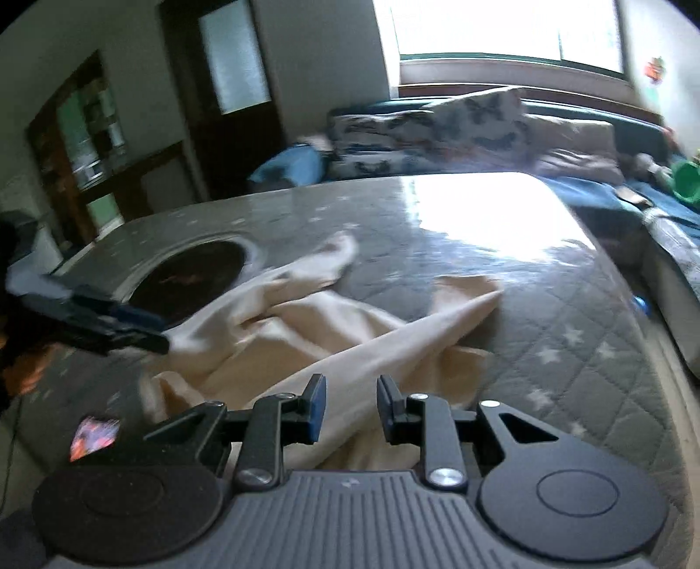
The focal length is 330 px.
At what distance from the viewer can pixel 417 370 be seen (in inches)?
9.00

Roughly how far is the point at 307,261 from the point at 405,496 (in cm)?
34.7

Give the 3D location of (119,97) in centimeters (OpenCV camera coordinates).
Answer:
(-213.5, -189.9, 195.6)

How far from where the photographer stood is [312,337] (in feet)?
0.879

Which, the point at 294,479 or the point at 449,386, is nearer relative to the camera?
the point at 294,479

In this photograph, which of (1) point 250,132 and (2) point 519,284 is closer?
(2) point 519,284

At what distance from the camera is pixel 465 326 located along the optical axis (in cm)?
25.9

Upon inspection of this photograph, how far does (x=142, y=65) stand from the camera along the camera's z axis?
175.8 cm

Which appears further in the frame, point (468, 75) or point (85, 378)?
point (468, 75)

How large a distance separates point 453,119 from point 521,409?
70.70 inches

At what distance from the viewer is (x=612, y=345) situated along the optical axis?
9.28 inches

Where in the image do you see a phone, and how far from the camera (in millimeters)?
(94, 438), 233 millimeters

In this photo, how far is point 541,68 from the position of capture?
67.43 inches

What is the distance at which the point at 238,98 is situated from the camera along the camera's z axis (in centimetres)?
228.5

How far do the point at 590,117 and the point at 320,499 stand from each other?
232.4cm

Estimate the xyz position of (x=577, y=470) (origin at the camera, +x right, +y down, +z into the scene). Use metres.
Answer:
(0.048, 0.036, 0.050)

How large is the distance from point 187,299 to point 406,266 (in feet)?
1.012

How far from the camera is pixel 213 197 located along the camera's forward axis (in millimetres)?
2541
